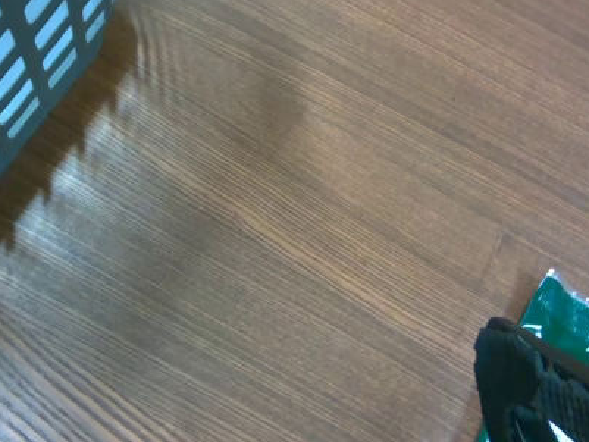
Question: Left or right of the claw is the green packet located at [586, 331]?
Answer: Right, I think.

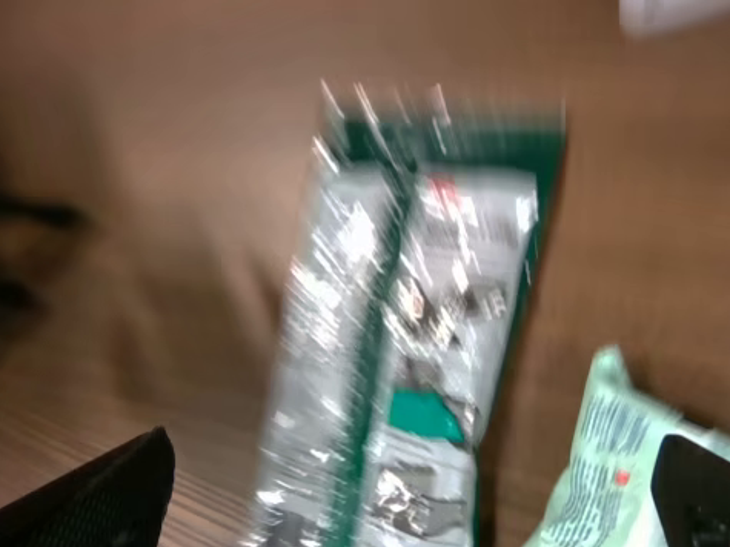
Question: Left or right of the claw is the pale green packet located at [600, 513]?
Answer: Right, I think.

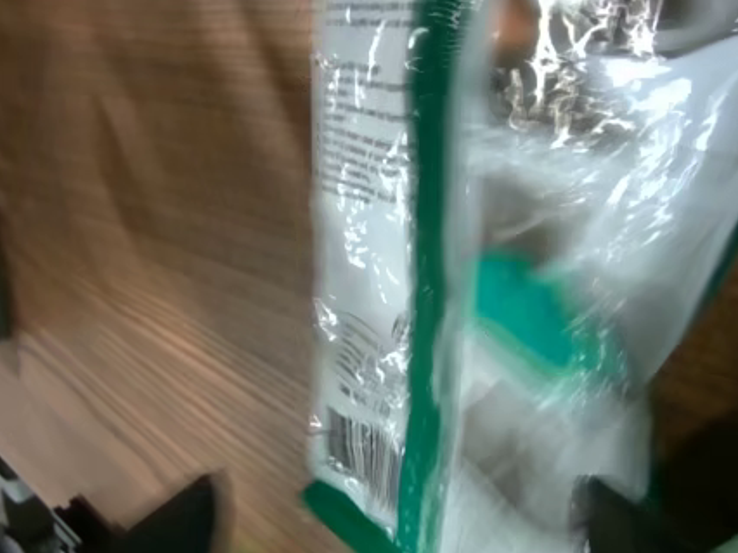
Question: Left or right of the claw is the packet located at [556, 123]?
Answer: Right, I think.

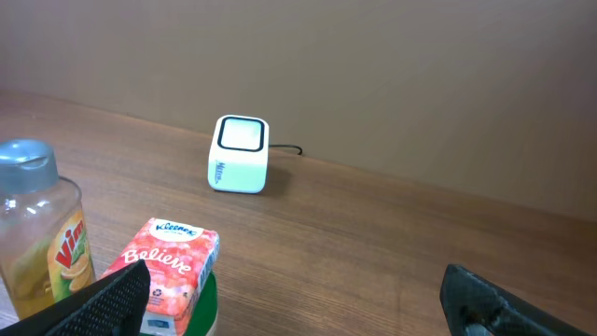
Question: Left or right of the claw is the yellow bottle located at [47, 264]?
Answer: Left, I think.

